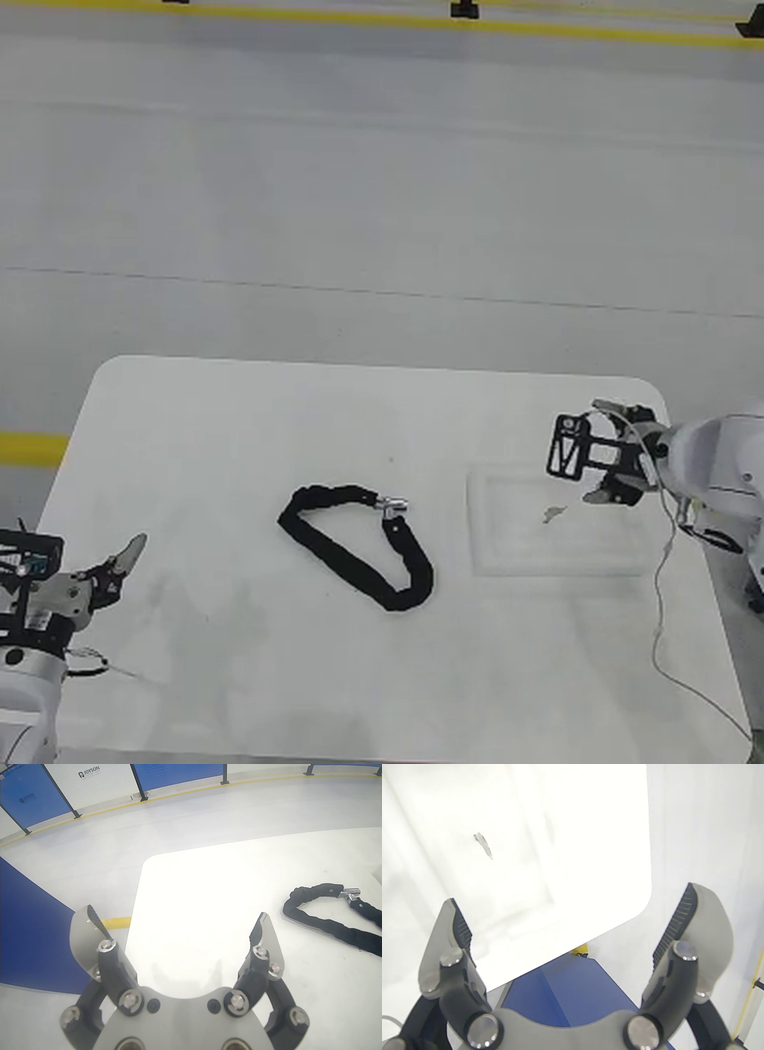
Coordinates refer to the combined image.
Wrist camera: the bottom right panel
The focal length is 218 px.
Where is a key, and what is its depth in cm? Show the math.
Position in the image: (484, 843)
Endpoints: (476, 833), (492, 855)
Span in the image = sqrt((492 - 476)**2 + (855 - 833)**2) = 27 px
Real span ~ 3.4 cm
Depth = focal length * real span / span in the image = 218 * 3.4 / 27 = 27.5 cm
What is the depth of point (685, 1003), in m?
0.067
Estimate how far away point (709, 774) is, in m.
1.380
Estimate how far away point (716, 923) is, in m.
0.089
